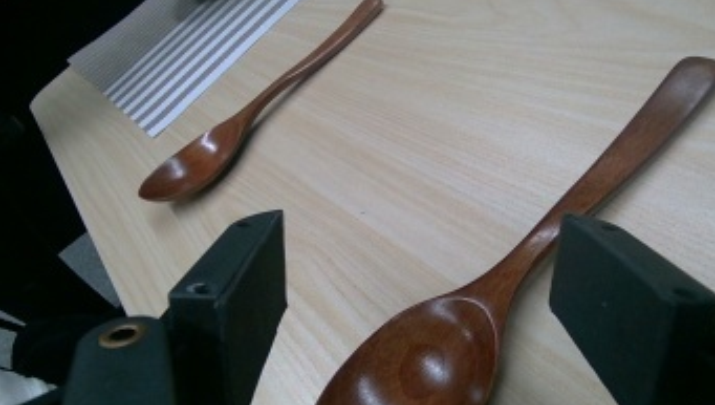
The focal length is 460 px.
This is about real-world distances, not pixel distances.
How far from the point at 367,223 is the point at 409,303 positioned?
0.042 m

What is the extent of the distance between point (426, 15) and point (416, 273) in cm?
16.4

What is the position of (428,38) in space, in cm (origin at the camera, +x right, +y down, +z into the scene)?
(3.9, -8.8, 24.4)

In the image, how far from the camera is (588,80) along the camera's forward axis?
7.05 inches

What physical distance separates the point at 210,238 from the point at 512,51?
0.170 meters

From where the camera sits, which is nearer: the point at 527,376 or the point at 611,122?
the point at 527,376

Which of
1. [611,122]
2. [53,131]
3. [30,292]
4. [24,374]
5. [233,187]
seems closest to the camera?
[611,122]

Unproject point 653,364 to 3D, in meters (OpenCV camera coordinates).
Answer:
(0.044, 0.024, 0.066)

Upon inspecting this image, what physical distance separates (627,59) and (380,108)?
0.109 metres

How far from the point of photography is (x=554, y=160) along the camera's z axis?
0.165 meters

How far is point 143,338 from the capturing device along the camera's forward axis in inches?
2.54

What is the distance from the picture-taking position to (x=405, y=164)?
19.8 centimetres

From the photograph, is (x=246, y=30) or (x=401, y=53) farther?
(x=246, y=30)

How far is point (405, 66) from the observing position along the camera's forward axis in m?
0.240

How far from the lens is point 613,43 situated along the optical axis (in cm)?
18.5

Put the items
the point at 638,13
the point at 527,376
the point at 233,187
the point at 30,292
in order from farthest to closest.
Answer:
the point at 30,292
the point at 233,187
the point at 638,13
the point at 527,376

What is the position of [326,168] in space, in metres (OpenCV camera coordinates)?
(-0.015, -0.016, 0.220)

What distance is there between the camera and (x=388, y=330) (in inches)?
5.69

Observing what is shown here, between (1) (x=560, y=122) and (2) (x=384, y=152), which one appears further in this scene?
(2) (x=384, y=152)

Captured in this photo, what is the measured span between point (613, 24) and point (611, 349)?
0.166 m

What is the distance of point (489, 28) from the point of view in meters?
0.226

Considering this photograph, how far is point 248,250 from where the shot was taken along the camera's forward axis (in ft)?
0.269
